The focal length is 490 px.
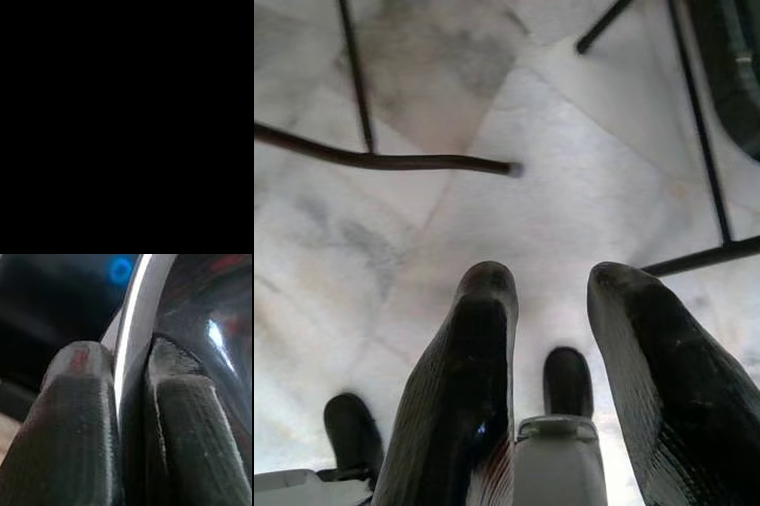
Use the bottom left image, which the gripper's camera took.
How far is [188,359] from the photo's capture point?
8.8cm

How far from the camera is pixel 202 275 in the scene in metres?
0.167

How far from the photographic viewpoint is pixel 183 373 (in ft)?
0.264

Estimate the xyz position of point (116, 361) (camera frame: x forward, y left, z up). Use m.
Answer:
(0.083, 0.002, 0.003)

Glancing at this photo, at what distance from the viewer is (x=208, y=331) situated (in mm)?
189

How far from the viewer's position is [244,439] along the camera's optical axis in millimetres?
67

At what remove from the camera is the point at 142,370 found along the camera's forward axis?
87 mm

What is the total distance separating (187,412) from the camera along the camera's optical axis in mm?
69

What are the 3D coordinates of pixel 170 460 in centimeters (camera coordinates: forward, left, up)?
(6.5, -0.6, -1.0)

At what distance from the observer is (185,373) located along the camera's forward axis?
81 millimetres

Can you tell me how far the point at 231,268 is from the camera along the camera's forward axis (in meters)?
0.175
